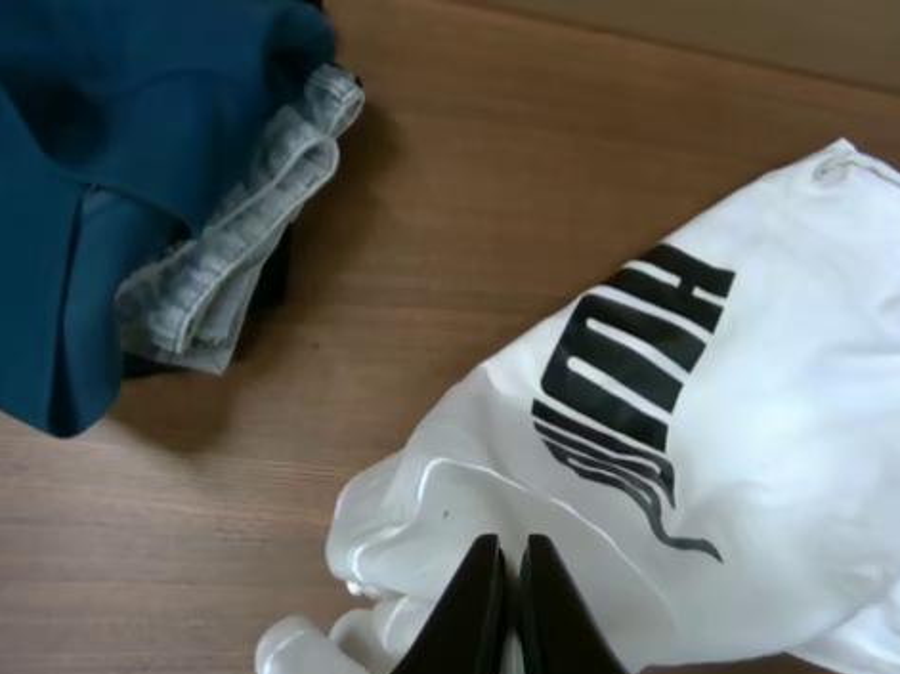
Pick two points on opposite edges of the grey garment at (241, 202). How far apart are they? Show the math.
True size ~ 17.6 cm
Opposite edges: (155, 359), (312, 75)
Size in pixels = sqrt((312 - 155)**2 + (359 - 75)**2) = 325 px
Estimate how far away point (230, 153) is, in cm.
27.8
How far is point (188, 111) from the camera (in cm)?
26.6
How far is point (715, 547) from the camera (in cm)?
33.7
